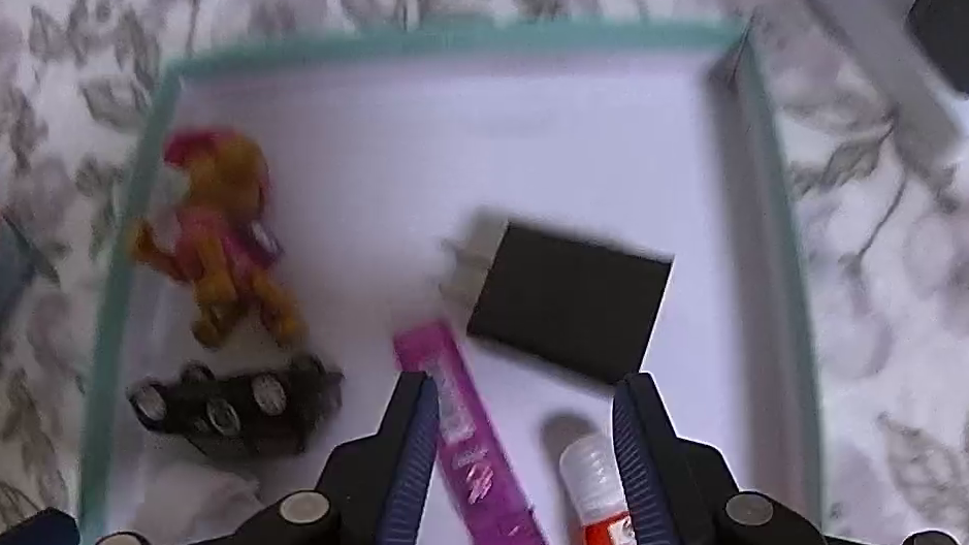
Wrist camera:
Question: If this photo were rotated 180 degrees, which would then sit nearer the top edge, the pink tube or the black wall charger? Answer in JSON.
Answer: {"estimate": "the pink tube"}

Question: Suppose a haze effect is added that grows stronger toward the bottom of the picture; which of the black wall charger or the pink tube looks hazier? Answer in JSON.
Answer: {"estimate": "the pink tube"}

